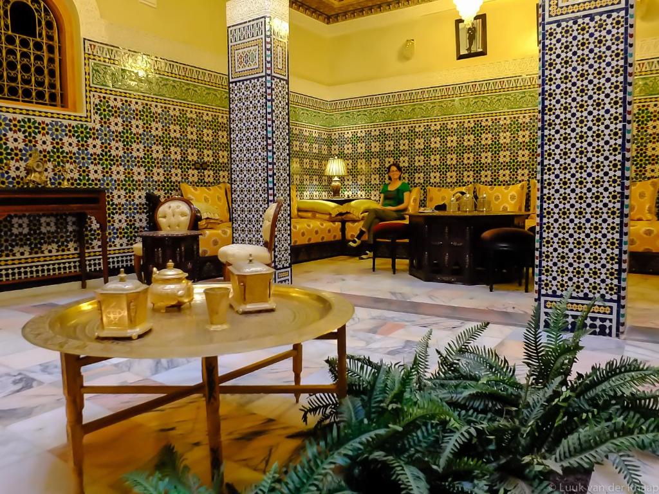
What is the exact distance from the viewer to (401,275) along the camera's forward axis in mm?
6922

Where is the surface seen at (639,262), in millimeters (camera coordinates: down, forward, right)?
(212, 6906, 4166)

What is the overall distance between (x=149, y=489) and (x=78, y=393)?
1.83 feet

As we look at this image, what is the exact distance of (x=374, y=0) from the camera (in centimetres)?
945

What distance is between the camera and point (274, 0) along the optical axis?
565cm

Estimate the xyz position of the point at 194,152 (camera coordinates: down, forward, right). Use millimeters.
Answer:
(-1394, 7594, -2003)

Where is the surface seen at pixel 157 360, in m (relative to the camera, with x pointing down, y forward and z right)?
(0.73, 3.28, -1.10)

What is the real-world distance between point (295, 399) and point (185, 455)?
0.70m

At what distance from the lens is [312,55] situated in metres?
10.2

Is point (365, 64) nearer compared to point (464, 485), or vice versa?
point (464, 485)

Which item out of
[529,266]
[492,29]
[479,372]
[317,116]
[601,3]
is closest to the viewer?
[479,372]

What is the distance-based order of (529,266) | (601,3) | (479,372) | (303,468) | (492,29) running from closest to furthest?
1. (303,468)
2. (479,372)
3. (601,3)
4. (529,266)
5. (492,29)

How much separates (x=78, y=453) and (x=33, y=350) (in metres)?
2.21

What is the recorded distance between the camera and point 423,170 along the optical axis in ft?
31.3

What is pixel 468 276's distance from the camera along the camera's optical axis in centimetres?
607

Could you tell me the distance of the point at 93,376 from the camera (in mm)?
2990

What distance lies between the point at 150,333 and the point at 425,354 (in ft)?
4.03

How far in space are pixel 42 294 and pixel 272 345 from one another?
515 cm

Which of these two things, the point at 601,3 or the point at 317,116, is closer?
the point at 601,3

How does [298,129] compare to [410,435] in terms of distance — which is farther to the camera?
[298,129]

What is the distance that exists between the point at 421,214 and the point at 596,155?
8.75 ft

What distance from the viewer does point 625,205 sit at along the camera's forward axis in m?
3.73

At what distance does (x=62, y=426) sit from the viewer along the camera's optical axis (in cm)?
230
